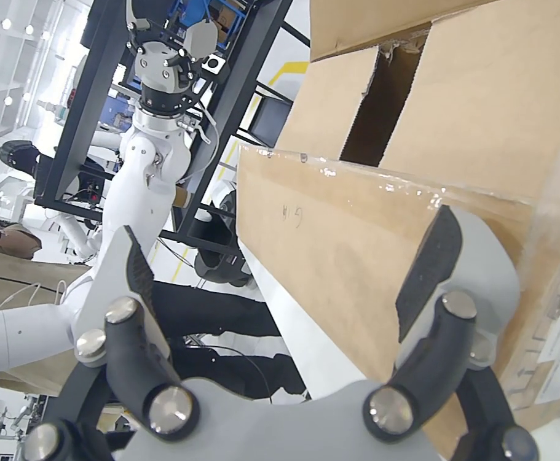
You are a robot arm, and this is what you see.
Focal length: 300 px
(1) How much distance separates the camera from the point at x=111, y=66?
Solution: 780 millimeters
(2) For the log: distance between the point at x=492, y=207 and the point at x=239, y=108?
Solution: 789 millimeters
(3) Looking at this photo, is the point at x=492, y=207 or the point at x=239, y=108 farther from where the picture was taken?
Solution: the point at x=239, y=108
